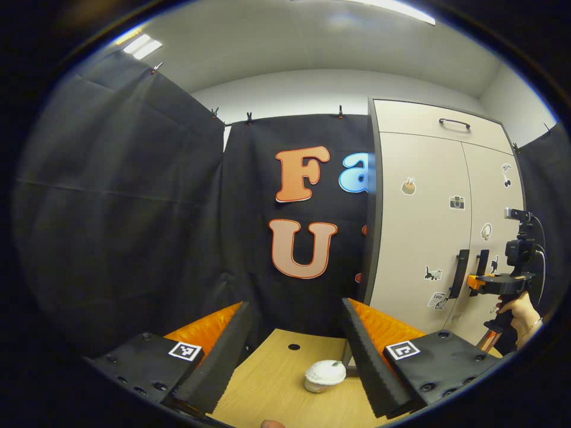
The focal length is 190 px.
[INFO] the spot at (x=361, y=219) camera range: 83.6 centimetres
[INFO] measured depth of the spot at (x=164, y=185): 60.8 centimetres
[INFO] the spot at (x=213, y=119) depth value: 90.1 centimetres
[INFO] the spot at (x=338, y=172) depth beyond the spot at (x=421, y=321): 54.8 centimetres
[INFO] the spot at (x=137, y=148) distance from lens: 46.7 centimetres
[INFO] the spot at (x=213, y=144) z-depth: 91.6 centimetres
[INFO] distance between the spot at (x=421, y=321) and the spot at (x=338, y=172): 78.9 centimetres
